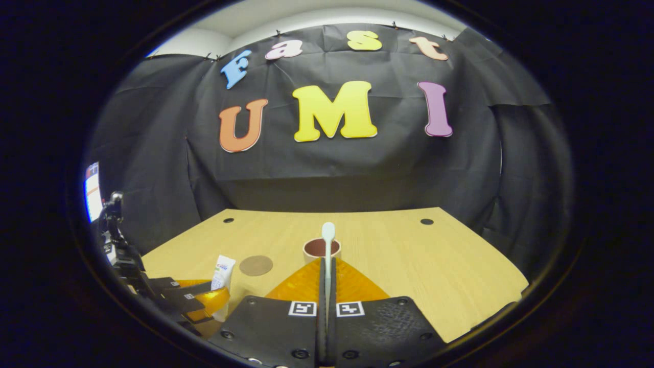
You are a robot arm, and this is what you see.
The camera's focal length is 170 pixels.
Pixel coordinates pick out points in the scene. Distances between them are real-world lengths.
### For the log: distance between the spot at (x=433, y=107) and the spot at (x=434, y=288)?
72.6 cm

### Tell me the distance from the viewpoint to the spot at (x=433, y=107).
50.7 cm

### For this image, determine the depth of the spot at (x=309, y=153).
66.5 cm

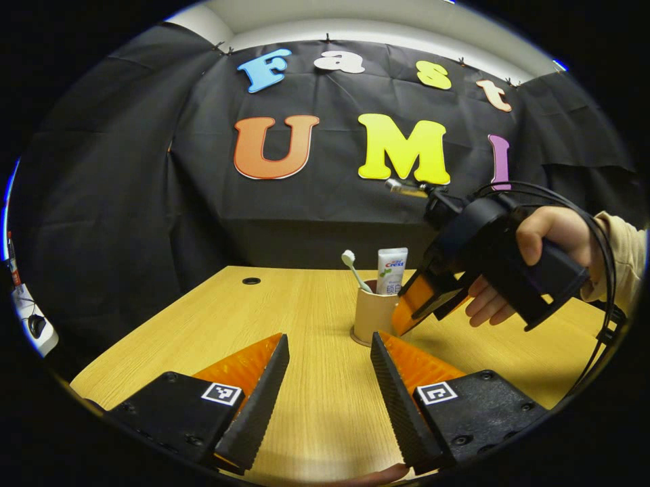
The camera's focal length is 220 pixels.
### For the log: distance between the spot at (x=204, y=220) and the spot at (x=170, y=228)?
13.0 cm

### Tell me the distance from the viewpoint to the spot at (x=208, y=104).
57.0 cm

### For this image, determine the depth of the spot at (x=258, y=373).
9.2 cm

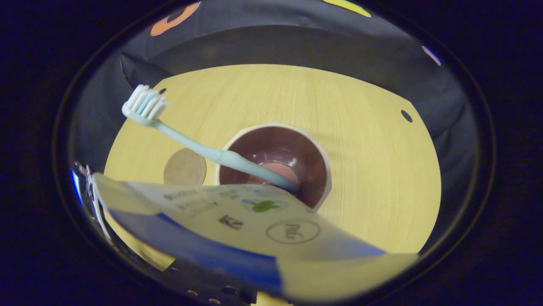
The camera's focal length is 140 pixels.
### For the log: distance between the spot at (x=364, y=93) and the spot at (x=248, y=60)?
32.9 cm

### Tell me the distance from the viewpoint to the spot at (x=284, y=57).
27.1 cm

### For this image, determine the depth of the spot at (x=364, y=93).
24.2 cm

